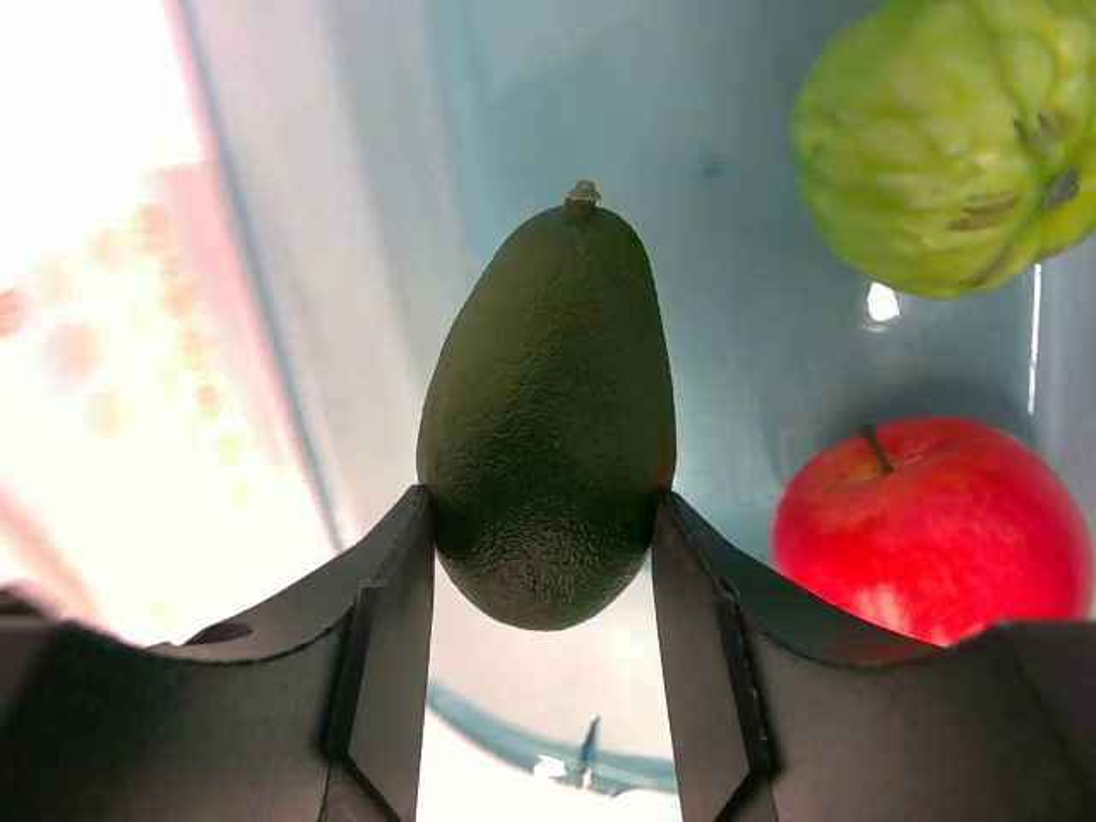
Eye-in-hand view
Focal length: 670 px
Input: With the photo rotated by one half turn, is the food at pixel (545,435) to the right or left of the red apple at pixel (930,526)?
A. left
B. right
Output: B. right
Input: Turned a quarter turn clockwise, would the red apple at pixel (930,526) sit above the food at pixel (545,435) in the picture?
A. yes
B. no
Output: B. no
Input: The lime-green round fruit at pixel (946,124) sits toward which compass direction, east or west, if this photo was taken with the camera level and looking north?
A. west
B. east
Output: B. east
